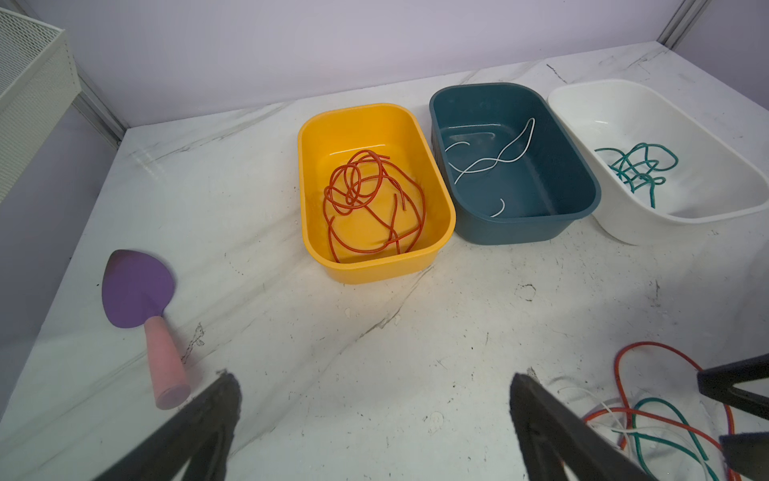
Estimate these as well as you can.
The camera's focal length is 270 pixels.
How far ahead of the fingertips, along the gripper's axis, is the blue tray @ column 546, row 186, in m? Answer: 0.300 m
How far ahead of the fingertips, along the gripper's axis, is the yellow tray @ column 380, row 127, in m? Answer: 0.379 m
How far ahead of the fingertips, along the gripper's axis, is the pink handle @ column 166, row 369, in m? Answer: 0.111 m
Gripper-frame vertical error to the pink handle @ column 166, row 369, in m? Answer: Down by 0.124 m
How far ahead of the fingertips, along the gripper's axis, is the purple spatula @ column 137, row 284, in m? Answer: 0.204 m
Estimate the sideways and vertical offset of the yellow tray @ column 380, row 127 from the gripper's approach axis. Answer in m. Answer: Right by 0.010 m / up by 0.041 m
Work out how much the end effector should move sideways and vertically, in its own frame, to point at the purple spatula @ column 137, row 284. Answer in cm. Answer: Left by 28.0 cm / down by 10.3 cm
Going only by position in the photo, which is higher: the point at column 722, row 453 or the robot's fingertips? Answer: The robot's fingertips
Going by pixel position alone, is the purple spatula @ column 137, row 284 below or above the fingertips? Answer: Above
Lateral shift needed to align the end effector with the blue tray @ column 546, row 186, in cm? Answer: Right by 23.8 cm
